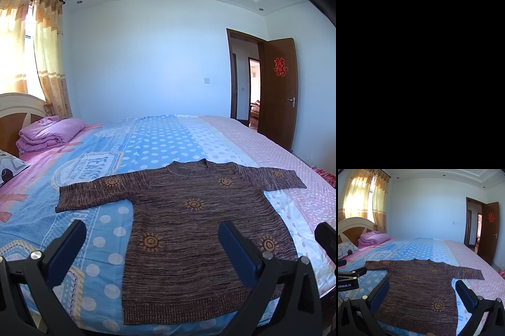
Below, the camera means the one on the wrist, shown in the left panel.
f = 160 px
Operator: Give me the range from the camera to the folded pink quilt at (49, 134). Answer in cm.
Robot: About 87.9 cm
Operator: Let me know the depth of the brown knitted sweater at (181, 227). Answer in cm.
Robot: About 33.6 cm
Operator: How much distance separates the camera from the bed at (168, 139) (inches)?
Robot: About 34.6 in
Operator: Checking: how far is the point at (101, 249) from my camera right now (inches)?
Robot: About 11.0 in
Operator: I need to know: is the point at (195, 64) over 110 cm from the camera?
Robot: Yes
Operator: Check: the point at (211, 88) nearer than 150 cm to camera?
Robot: No
